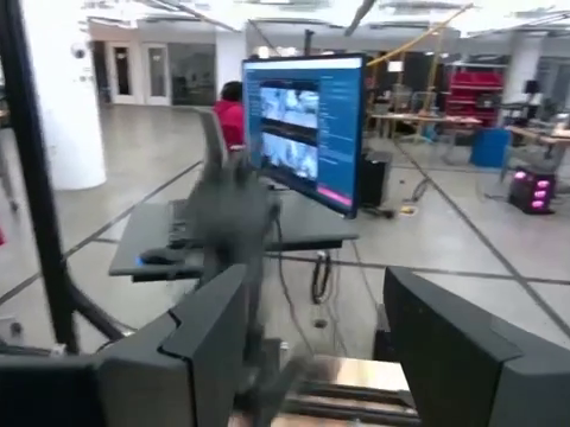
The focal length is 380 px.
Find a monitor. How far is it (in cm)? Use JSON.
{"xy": [302, 90], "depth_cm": 115.4}
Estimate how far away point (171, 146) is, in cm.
591.8
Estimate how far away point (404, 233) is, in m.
3.82
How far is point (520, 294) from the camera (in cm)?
286.1
